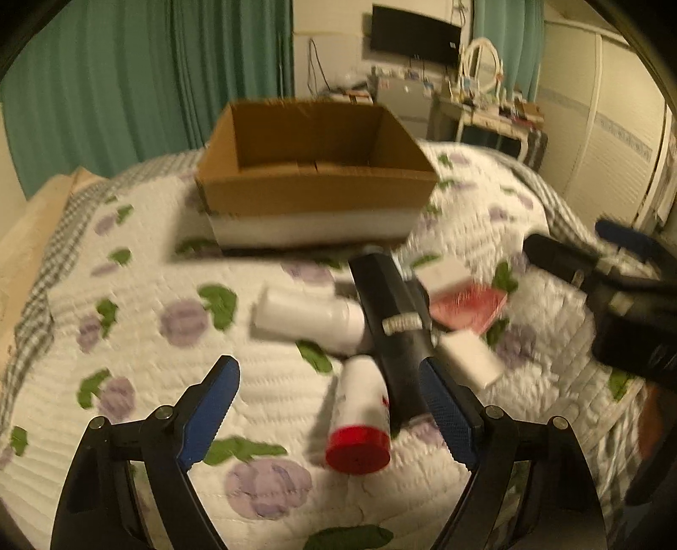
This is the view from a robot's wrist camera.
The camera depth at the white bottle seen at (330,321) is 18.3 cm.
Measured point to point, the cardboard box seen at (287,174) and the white bottle seen at (330,321) are 11.5 cm apart.
The z-distance from the camera to the cardboard box seen at (287,174) is 18.5 cm.
Tip to tip, the white bottle seen at (330,321) measures about 8.3 cm.
